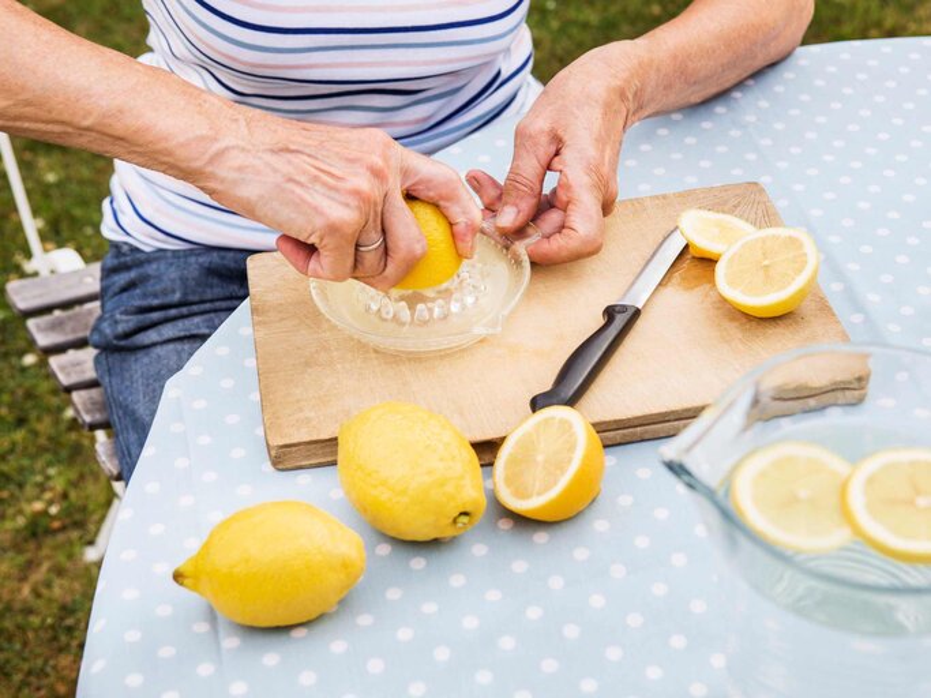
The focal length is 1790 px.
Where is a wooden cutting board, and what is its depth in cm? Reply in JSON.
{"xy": [530, 344], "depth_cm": 105.8}
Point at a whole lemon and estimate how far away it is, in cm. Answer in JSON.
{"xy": [276, 565], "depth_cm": 87.9}
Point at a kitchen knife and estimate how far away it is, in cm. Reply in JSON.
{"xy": [609, 329], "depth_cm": 104.4}
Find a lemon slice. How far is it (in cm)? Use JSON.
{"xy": [792, 496], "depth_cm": 82.6}
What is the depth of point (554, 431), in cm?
95.5
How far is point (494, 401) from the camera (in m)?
1.02
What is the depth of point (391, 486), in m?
0.91
